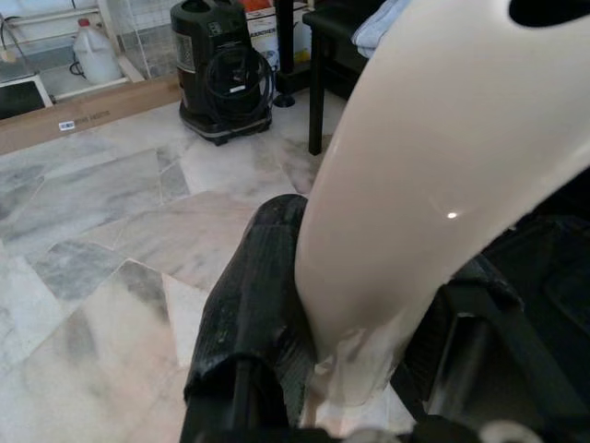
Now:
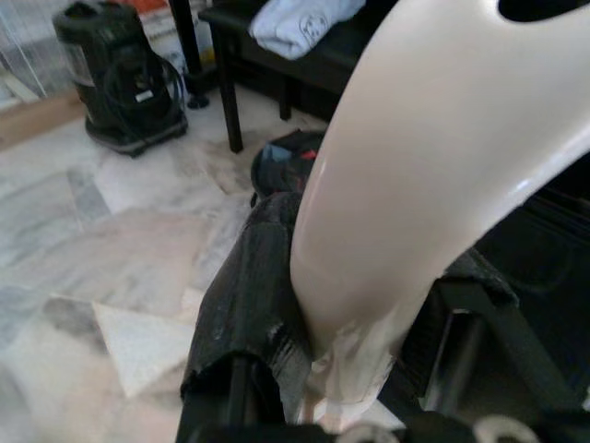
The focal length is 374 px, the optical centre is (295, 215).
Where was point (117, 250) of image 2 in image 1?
[190, 229]
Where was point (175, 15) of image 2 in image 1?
[278, 15]
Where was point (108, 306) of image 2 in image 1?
[175, 279]
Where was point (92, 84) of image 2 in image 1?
[194, 72]
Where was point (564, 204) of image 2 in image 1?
out of view
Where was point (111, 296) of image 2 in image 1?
[179, 270]
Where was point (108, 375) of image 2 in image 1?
[166, 342]
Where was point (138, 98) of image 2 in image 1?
[232, 90]
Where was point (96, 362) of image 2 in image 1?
[157, 328]
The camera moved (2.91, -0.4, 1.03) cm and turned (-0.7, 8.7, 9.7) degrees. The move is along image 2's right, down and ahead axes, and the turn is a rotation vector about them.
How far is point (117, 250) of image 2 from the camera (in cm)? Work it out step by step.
Same point in image 1: (190, 229)
Lens distortion: small
Corrected for the turn = (190, 229) rotated by (0.7, -8.7, -9.7) degrees = (130, 249)
Parallax in x = 130 - 117 = 13 px
Pixels from centre = 130 - 295 = -165 px
Depth = (focal length × move right - pixels from centre × move ahead) / parallax = (374 × 2.91 - (-165) × 1.03) / 13 = (1088.34 - (-169.95)) / 13 = 1258.29 / 13 = 96.8 cm
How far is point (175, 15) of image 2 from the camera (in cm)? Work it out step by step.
Same point in image 1: (278, 15)
Lens distortion: small
Corrected for the turn = (278, 15) rotated by (0.7, -8.7, -9.7) degrees = (185, 15)
Parallax in x = 185 - 175 = 10 px
Pixels from centre = 185 - 295 = -110 px
Depth = (focal length × move right - pixels from centre × move ahead) / parallax = (374 × 2.91 - (-110) × 1.03) / 10 = (1088.34 - (-113.3)) / 10 = 1201.64 / 10 = 120.2 cm
